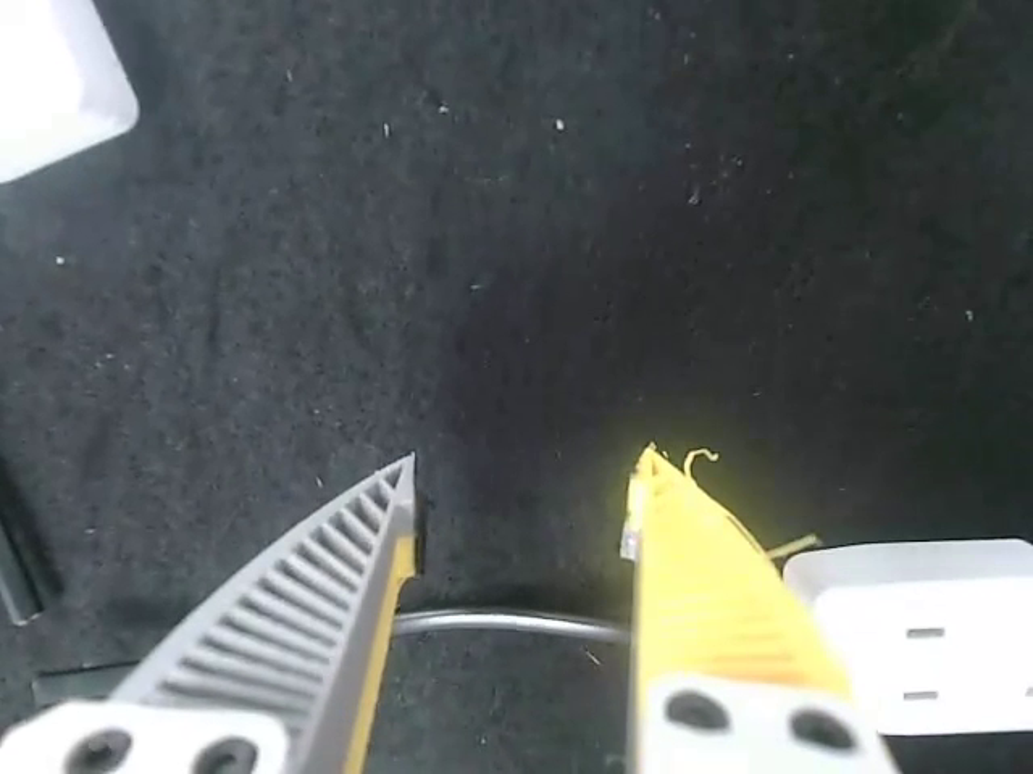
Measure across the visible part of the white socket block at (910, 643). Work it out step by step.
Real span ≈ 3.2 cm
Opposite edges: (907, 542), (914, 734)
Apparent span = √((914 - 907)² + (734 - 542)²) = 192 px
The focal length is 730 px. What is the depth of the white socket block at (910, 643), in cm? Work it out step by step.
Depth = focal length · real span / apparent span = 730 · 3.2 / 192 = 12.2 cm
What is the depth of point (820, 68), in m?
0.128
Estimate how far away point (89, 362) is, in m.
0.139
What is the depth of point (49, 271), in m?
0.136
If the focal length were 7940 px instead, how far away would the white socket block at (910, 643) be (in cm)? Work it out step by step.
Depth = focal length · real span / apparent span = 7940 · 3.2 / 192 = 132.3 cm
